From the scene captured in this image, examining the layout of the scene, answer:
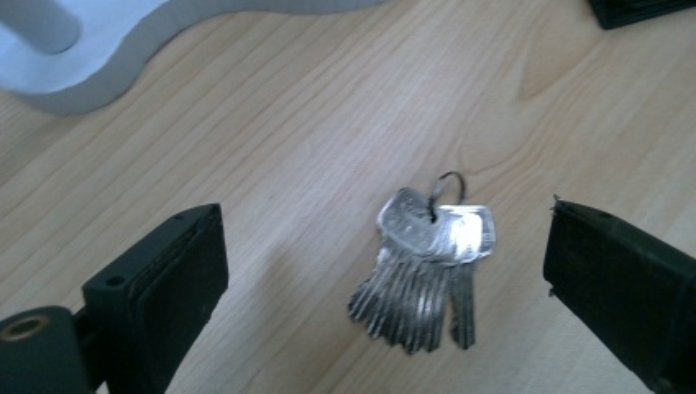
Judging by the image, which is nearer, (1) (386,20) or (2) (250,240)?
(2) (250,240)

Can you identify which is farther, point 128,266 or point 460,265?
point 460,265

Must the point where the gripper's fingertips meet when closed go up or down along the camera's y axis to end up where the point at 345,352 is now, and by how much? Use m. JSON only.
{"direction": "down", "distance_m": 0.047}

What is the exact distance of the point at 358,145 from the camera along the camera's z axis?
14.4 centimetres

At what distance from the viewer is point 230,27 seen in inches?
6.15

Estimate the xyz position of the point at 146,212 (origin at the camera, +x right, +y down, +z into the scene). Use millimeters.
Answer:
(-77, 6, 135)

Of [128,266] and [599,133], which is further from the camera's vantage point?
[599,133]

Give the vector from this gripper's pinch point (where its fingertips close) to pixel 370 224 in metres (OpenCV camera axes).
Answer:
(-0.001, 0.003, 0.022)

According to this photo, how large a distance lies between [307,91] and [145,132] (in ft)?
0.22

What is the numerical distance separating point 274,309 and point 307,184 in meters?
0.05

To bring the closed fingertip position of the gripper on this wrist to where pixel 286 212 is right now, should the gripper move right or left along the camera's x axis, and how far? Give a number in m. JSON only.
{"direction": "left", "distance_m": 0.033}

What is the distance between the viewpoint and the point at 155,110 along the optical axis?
14.6cm

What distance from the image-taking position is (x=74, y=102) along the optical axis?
0.14 m

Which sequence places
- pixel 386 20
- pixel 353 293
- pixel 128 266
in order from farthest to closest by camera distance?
pixel 386 20, pixel 353 293, pixel 128 266

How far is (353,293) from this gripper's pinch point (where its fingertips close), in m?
0.03

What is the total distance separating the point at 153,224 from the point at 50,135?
5.9 cm

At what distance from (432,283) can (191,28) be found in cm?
14.7

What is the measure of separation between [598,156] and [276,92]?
135 millimetres

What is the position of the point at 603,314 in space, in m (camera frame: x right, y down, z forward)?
(0.055, 0.025, 0.076)

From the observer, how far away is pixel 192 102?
147mm

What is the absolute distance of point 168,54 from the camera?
0.499 feet

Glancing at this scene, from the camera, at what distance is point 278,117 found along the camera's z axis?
0.479ft

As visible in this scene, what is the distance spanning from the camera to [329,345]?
125mm

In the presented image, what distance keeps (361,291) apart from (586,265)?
72mm

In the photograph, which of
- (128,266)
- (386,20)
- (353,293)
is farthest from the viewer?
(386,20)

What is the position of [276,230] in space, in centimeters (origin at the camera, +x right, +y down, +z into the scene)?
(-2.7, 1.3, 13.5)

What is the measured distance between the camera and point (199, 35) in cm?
15.5
